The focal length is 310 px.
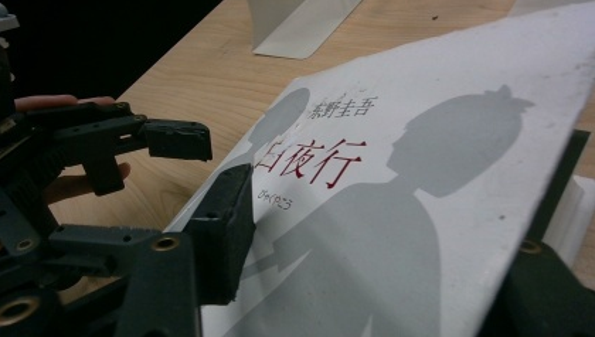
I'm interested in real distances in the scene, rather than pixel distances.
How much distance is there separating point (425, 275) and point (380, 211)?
21 mm

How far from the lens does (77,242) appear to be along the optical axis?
11.7cm

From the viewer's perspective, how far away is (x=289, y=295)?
8.3 centimetres

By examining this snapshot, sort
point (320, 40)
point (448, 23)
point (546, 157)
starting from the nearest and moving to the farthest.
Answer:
1. point (546, 157)
2. point (448, 23)
3. point (320, 40)

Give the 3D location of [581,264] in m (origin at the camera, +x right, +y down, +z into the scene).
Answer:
(0.100, 0.034, 0.108)

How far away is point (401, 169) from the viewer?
0.290 ft

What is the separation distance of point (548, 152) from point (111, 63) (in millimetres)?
768

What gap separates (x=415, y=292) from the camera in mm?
66

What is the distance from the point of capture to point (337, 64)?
0.251 meters

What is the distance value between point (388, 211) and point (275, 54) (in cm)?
26.2

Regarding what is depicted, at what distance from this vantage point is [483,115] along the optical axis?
8.3 centimetres

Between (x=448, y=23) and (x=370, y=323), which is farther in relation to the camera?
(x=448, y=23)

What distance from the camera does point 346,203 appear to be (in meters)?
0.092

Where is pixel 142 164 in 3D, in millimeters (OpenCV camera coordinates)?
(-149, -3, 295)

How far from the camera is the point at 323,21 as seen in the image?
30.5 centimetres

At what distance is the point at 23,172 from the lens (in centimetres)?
15.1

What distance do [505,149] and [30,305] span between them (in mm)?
104

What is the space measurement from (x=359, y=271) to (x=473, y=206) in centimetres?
3.1

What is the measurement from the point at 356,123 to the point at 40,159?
6.40 inches

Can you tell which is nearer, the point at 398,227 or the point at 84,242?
the point at 398,227

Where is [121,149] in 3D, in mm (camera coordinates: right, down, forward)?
(-108, -12, 188)

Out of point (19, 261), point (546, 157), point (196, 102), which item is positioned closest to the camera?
point (546, 157)

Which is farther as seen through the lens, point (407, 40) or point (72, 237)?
point (407, 40)
